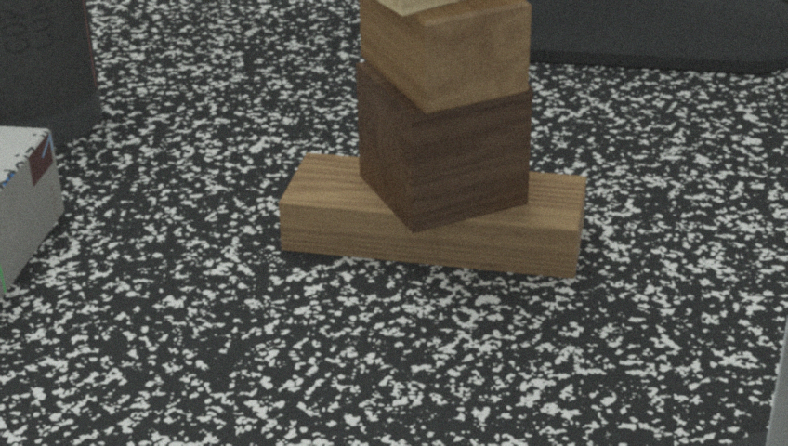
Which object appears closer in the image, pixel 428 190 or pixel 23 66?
pixel 428 190

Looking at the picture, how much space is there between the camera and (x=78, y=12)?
0.575m

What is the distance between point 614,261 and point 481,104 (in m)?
0.086

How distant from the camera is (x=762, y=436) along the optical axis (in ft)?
1.174

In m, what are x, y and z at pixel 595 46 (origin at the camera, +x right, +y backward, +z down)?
(0.100, -0.648, -0.088)

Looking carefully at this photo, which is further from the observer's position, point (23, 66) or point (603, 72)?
point (603, 72)

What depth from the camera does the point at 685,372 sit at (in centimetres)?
43.9

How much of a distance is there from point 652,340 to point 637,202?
0.316 ft

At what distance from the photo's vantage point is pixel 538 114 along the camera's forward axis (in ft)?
1.992

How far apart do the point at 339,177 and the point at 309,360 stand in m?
0.093

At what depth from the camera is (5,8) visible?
1.803 ft

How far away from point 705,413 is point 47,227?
0.266 metres

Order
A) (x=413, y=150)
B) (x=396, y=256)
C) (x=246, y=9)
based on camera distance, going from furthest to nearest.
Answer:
(x=246, y=9)
(x=396, y=256)
(x=413, y=150)

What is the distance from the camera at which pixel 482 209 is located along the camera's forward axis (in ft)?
1.591

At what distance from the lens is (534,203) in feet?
1.620

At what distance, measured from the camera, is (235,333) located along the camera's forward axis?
1.518ft

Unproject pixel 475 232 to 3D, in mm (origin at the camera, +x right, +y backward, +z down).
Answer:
(30, -487, 4)

